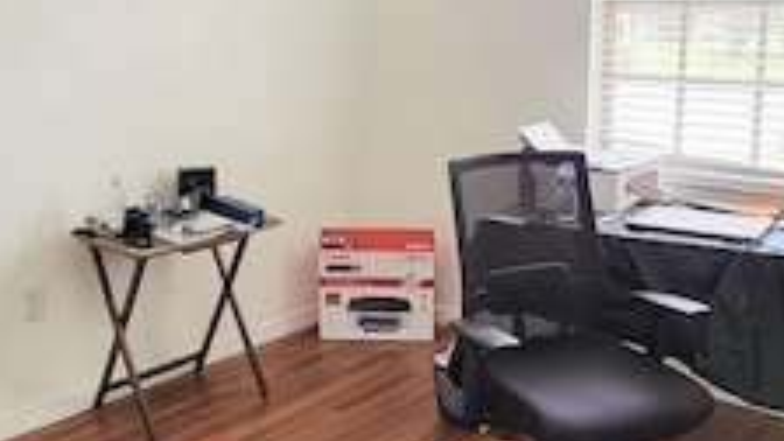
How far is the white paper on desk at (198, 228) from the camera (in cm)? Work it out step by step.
Opposite edges: (154, 246), (251, 226)
Actual size: about 36.2 cm
Size in the image = sqrt((251 - 154)^2 + (246 - 226)^2) = 99 px
Focal length: about 930 px
Distance from the camera = focal length * actual size / size in the image = 930 * 36.2 / 99 = 340.1 cm
